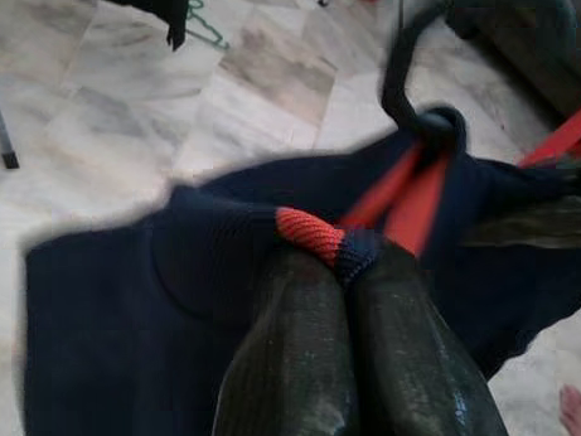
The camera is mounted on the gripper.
Operator: Compute the depth of point (327, 121) in camera coordinates. Report lengths in m. A rough figure will do. Format: JSON
Robot: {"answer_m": 1.28}
Operator: Depth of point (261, 82) from the viewer? Report lengths in m. A rough figure will do. Format: JSON
Robot: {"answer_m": 1.29}
Operator: Looking at this photo, what's the depth of point (377, 306)? Report lengths in m. A rough figure will do. Format: JSON
Robot: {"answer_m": 0.07}
Operator: Tell me whether point (311, 333) is closer to the camera than point (148, 140). Format: JSON
Robot: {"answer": true}
